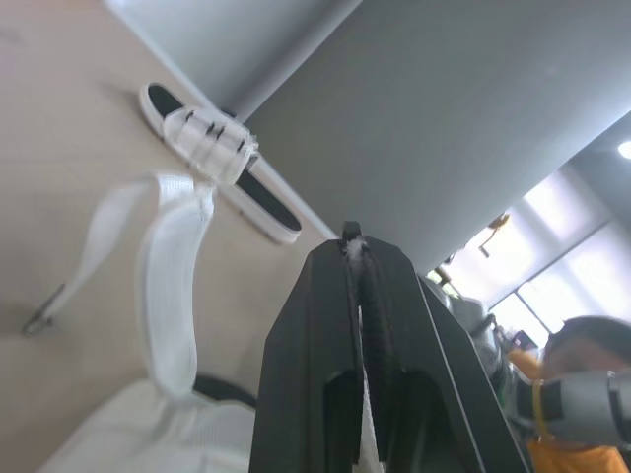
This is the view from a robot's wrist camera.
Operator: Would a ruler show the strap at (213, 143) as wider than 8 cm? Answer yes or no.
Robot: yes
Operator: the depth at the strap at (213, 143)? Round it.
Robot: 45 cm
